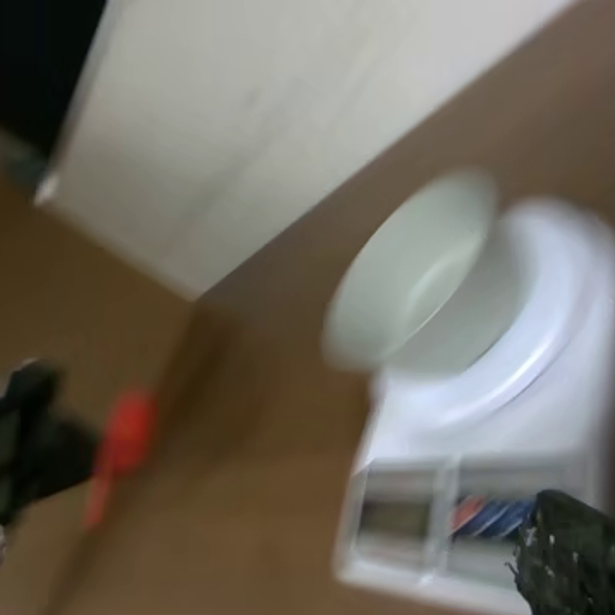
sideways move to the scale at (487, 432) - 111 millimetres to the right
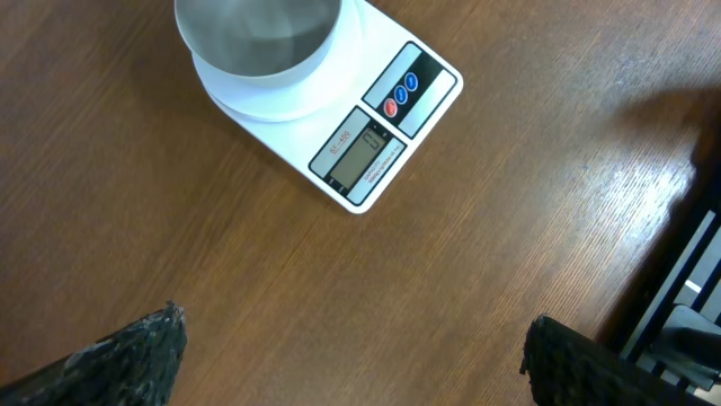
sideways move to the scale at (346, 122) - 12 millimetres to the left
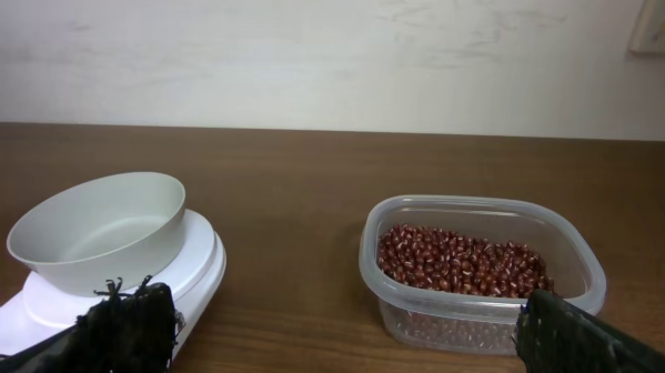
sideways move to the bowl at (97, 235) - 233 millimetres to the left
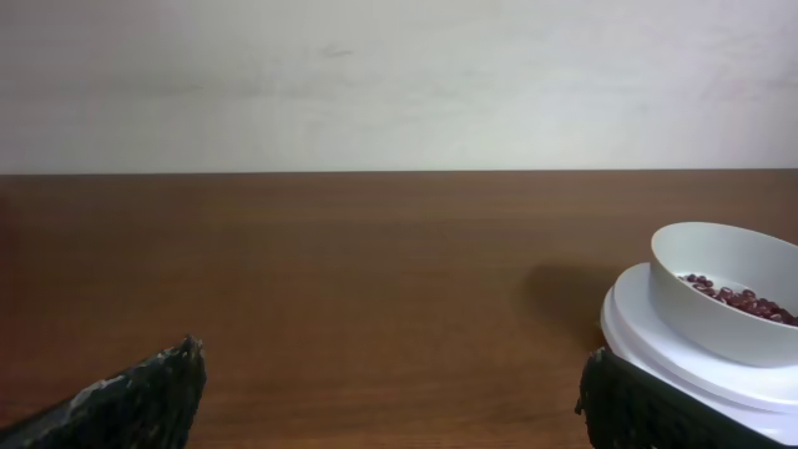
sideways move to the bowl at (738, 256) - 272 millimetres to the right
